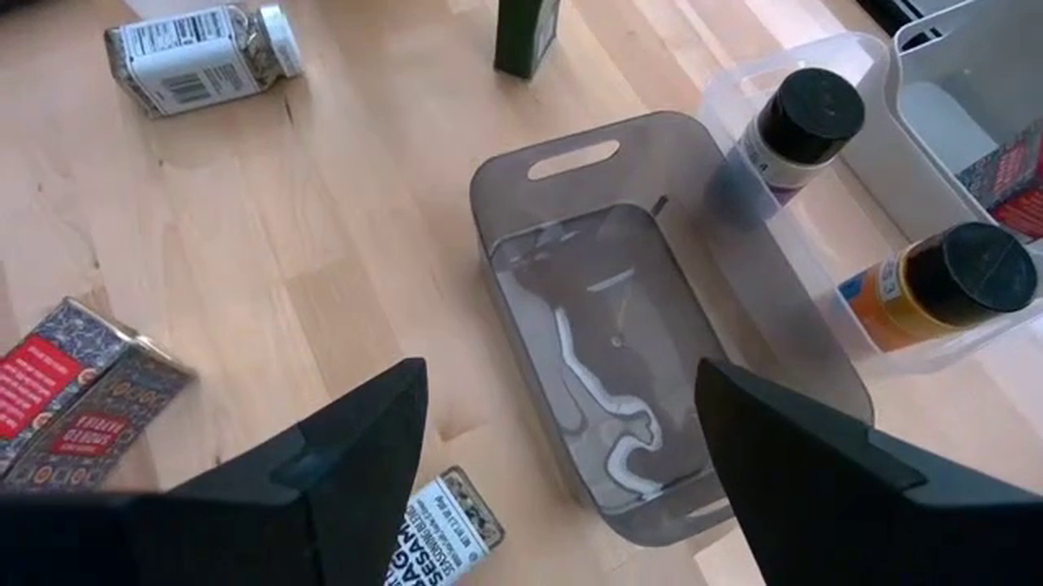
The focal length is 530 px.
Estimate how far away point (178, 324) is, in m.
0.306
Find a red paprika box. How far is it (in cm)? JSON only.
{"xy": [92, 381], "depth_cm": 23.2}
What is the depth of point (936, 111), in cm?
41.5
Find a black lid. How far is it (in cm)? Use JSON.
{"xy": [812, 114], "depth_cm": 25.6}
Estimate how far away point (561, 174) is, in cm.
30.5
